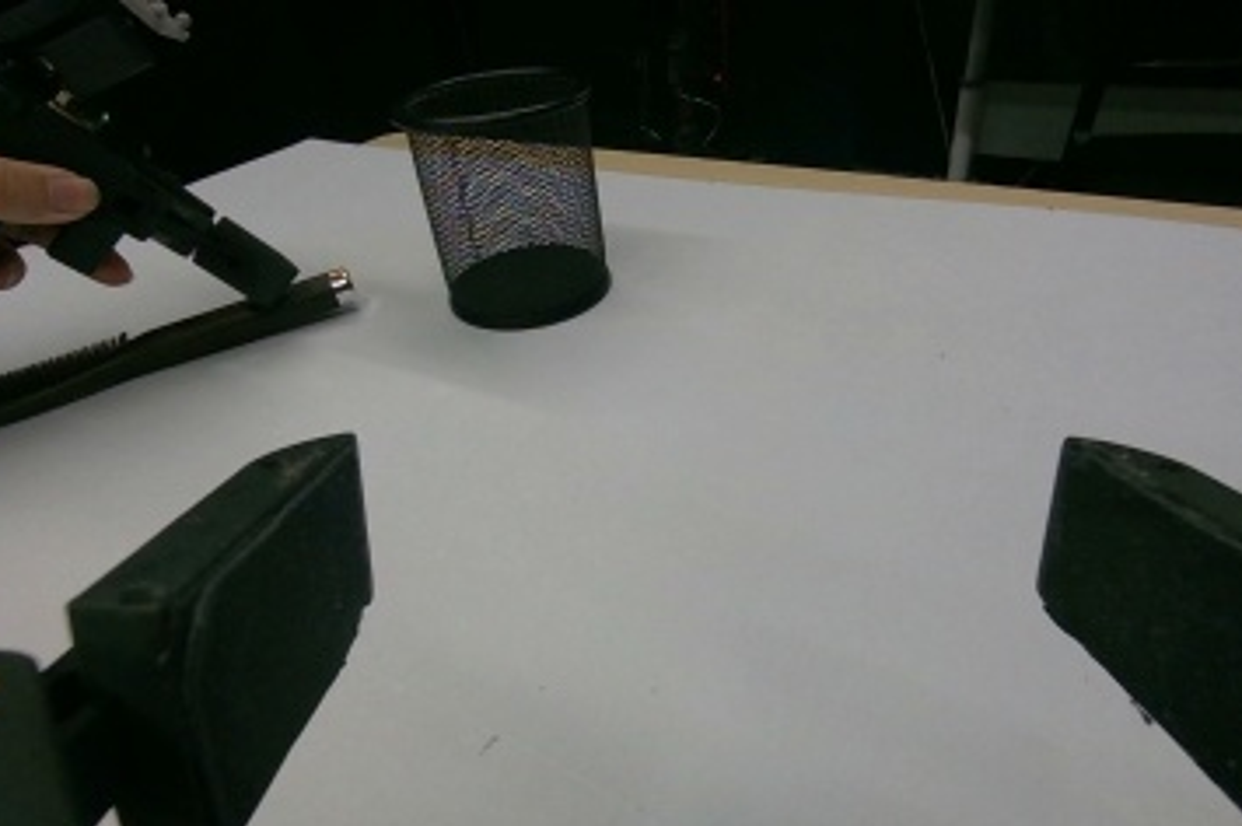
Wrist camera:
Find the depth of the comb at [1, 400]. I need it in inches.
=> It's roughly 13.2 inches from the lens.
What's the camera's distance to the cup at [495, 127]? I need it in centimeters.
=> It's 30.4 centimeters away.
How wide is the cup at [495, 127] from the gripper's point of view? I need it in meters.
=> Something like 0.075 meters.
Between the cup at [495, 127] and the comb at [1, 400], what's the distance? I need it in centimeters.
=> Around 25.3 centimeters.
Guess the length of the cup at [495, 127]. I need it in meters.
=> Best guess, 0.125 meters.
